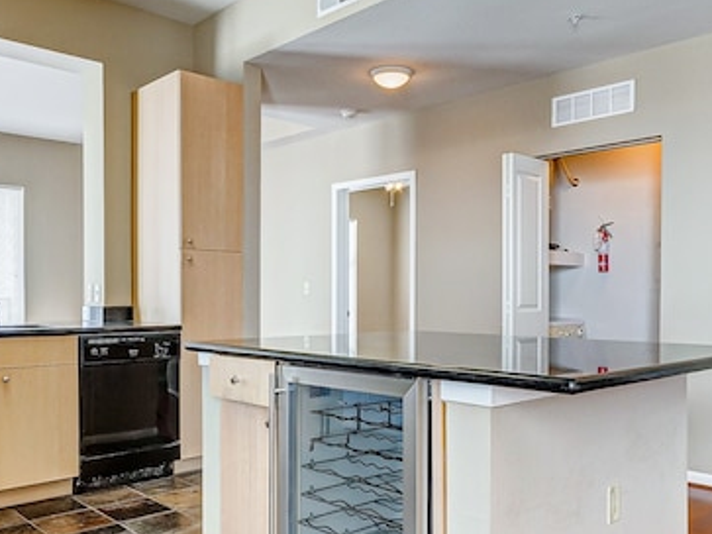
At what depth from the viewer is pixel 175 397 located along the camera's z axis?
386 centimetres

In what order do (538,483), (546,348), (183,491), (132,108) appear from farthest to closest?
1. (132,108)
2. (183,491)
3. (546,348)
4. (538,483)

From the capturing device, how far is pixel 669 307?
399 cm

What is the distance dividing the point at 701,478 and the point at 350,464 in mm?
2643

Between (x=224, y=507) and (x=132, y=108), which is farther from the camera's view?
(x=132, y=108)

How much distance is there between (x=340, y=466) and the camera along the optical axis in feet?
7.07

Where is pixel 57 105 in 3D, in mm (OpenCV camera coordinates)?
(-2508, -1353, 5627)

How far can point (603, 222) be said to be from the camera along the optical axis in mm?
5009

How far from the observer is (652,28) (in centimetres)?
376

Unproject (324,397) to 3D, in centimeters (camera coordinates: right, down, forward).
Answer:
(-10, 42, 212)

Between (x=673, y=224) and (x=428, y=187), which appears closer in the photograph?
(x=673, y=224)

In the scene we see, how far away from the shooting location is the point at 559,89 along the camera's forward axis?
4.56 metres

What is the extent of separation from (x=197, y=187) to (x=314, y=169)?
2.72 metres

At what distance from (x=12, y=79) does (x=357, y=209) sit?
355cm

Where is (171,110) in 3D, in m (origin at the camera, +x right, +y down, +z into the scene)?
(-1.07, -0.90, 3.90)

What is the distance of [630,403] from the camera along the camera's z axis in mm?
2030

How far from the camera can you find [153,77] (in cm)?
433

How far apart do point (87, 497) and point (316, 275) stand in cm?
344

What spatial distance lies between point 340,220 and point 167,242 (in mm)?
2577

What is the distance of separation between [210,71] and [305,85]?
683mm

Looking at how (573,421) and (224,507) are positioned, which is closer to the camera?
(573,421)

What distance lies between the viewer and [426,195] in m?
5.45

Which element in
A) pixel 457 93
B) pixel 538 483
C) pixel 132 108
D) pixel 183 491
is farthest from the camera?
pixel 457 93
